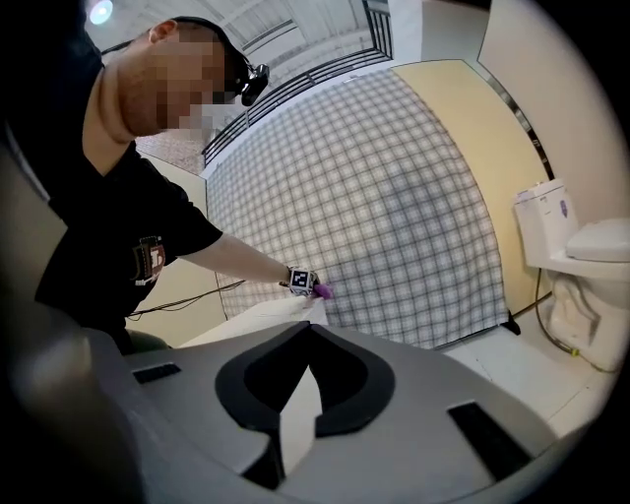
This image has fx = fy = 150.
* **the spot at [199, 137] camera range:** 259.7 centimeters
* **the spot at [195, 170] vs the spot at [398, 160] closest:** the spot at [398, 160]
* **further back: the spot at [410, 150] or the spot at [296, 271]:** the spot at [410, 150]
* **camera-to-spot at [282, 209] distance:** 87.1 centimeters
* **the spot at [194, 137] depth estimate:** 246.5 centimeters
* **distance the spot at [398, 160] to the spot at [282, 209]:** 69.9 centimeters
